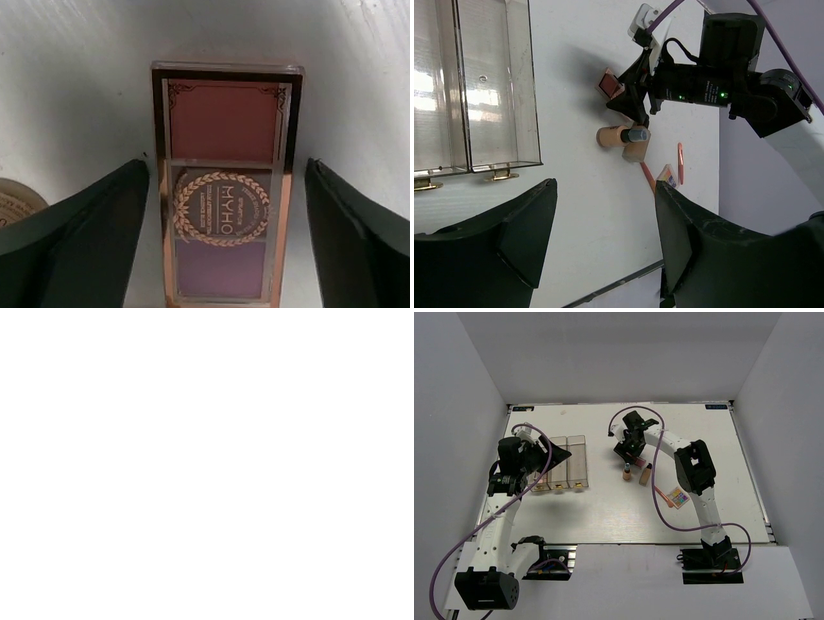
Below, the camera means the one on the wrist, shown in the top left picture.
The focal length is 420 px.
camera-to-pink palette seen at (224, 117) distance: 134 mm
